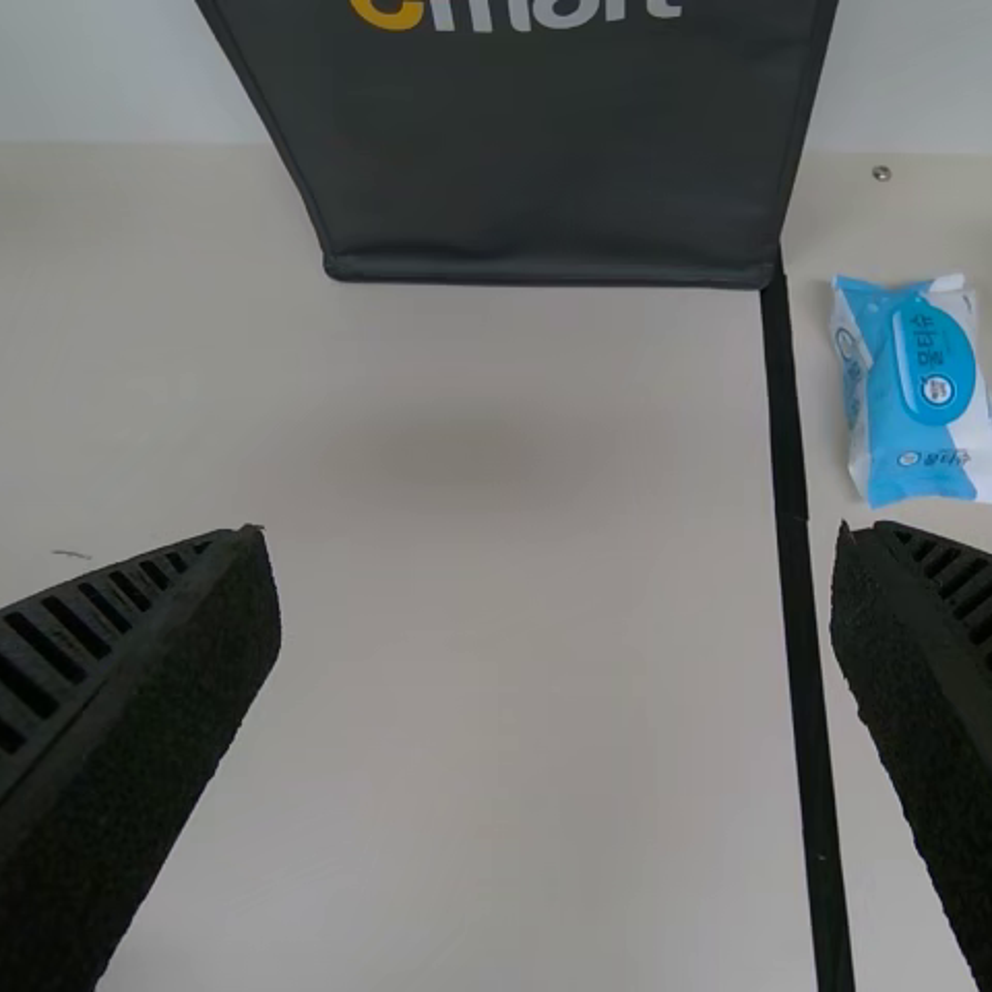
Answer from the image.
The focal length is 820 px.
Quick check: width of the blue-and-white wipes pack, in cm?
7.4
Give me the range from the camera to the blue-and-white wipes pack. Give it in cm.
44.1
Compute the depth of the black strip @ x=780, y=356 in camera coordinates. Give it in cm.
51.6
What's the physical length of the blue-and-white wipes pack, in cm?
12.5
